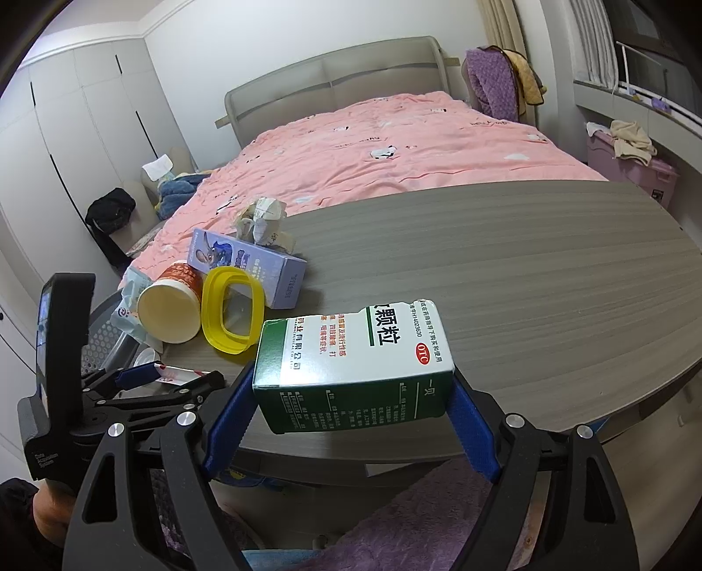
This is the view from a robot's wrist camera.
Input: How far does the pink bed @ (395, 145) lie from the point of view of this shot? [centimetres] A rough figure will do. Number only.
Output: 80
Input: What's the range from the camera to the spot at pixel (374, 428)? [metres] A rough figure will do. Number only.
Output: 0.14
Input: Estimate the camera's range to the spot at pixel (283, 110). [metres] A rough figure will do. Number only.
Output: 1.81
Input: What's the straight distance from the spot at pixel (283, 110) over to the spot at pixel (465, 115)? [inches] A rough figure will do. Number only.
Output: 60
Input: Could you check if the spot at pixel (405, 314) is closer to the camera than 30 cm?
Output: yes
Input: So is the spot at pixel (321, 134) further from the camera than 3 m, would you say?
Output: no
